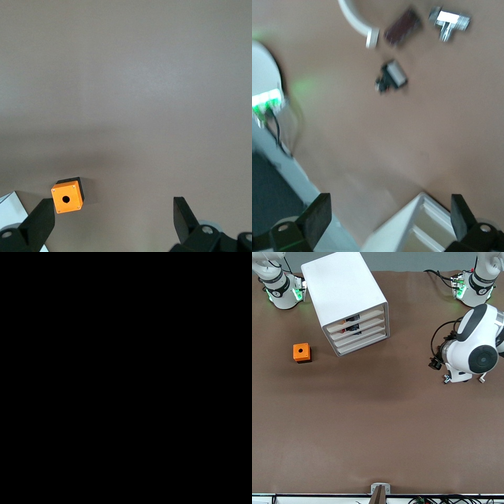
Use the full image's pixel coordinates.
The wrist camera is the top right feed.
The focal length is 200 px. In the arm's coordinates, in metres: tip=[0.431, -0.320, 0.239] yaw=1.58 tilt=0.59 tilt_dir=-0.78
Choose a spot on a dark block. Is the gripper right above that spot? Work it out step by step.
Dark block: pixel (402, 27)
Going straight down, the gripper lands at: (457, 102)
Gap right in the picture ~ -0.093 m
Gap up in the picture ~ 0.122 m
Picture right, in the arm's axes = (cos(yaw), sin(yaw)) = (cos(1.58), sin(1.58)) = (-0.009, 1.000)
Picture up, in the arm's axes = (-sin(yaw), cos(yaw)) = (-1.000, -0.009)
Move = gap right * picture right + gap up * picture up = -0.093 * (-0.009, 1.000) + 0.122 * (-1.000, -0.009) = (-0.121, -0.094) m
Target = tip + move = (0.431, -0.320) + (-0.121, -0.094) = (0.310, -0.414) m
Length of the move = sqrt((-0.121)**2 + (-0.094)**2) = 0.153 m
Lined up (within 0.02 m)? 0.153 >= 0.02, so no
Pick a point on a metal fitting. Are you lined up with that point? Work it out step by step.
Metal fitting: pixel (449, 21)
Going straight down, the gripper lands at: (457, 102)
Gap right in the picture ~ -0.021 m
Gap up in the picture ~ 0.129 m
Picture right, in the arm's axes = (cos(yaw), sin(yaw)) = (cos(1.58), sin(1.58)) = (-0.009, 1.000)
Picture up, in the arm's axes = (-sin(yaw), cos(yaw)) = (-1.000, -0.009)
Move = gap right * picture right + gap up * picture up = -0.021 * (-0.009, 1.000) + 0.129 * (-1.000, -0.009) = (-0.129, -0.022) m
Target = tip + move = (0.431, -0.320) + (-0.129, -0.022) = (0.302, -0.342) m
Length of the move = sqrt((-0.129)**2 + (-0.022)**2) = 0.131 m
Lined up (within 0.02 m)? 0.131 >= 0.02, so no
